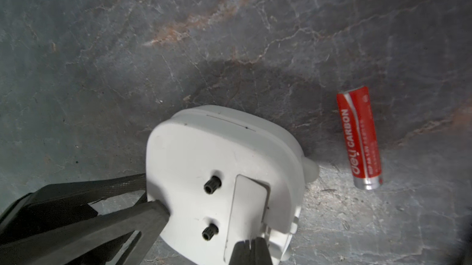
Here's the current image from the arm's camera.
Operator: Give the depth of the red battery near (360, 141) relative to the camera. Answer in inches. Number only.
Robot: 3.8
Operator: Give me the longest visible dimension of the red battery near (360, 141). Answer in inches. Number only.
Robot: 1.8
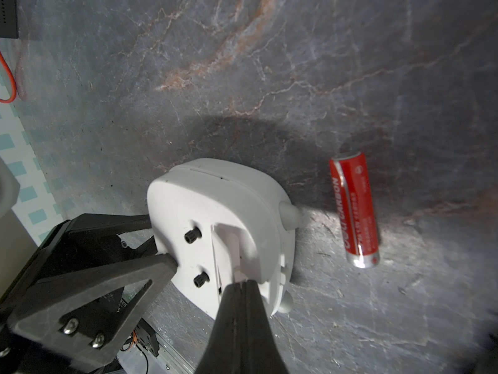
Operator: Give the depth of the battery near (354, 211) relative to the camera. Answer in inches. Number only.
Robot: 3.4
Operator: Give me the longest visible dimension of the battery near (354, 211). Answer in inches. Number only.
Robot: 1.9
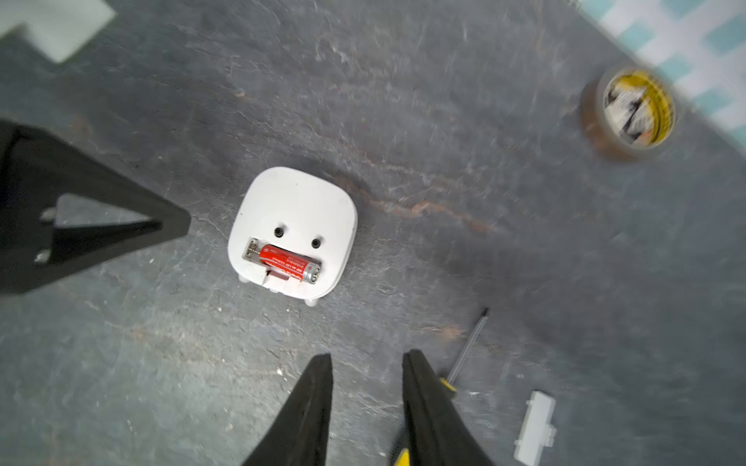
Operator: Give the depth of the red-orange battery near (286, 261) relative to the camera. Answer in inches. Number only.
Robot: 7.7
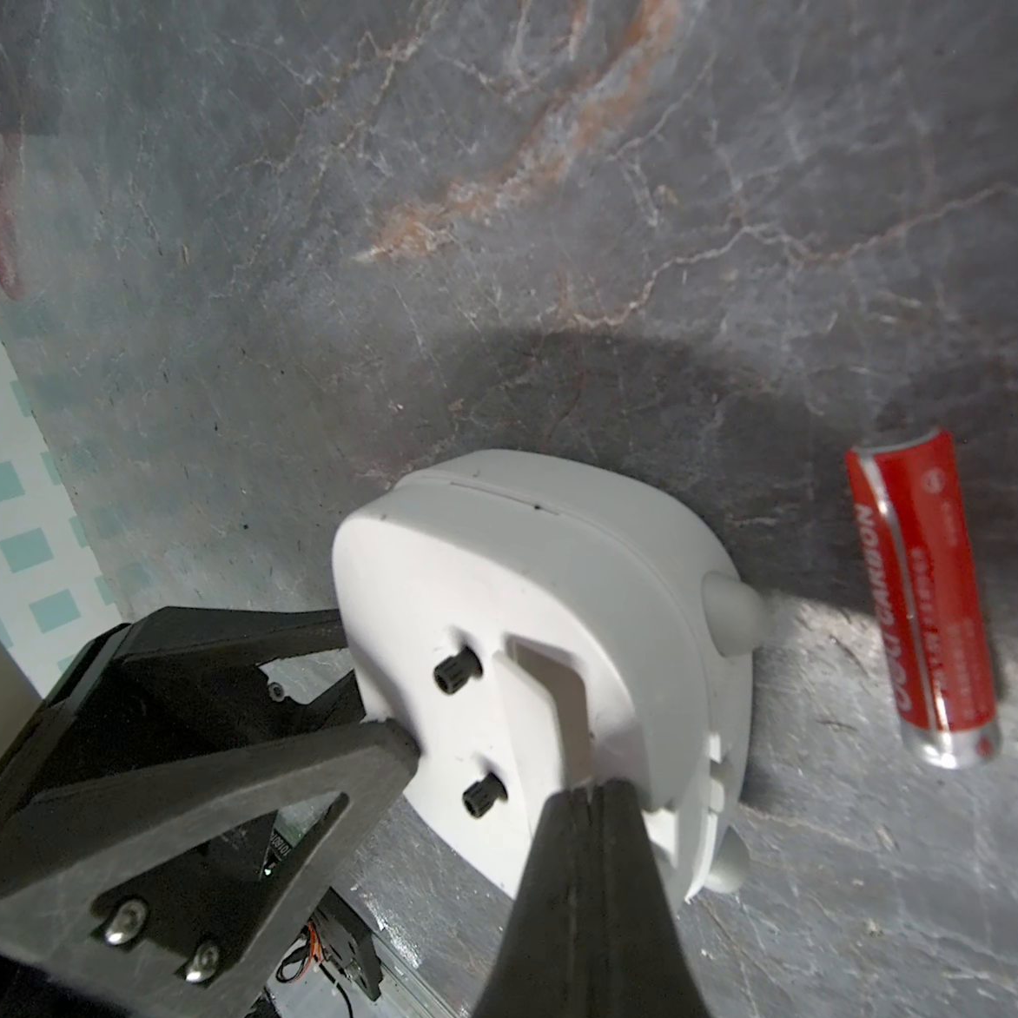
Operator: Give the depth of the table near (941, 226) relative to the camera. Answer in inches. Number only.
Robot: 3.0
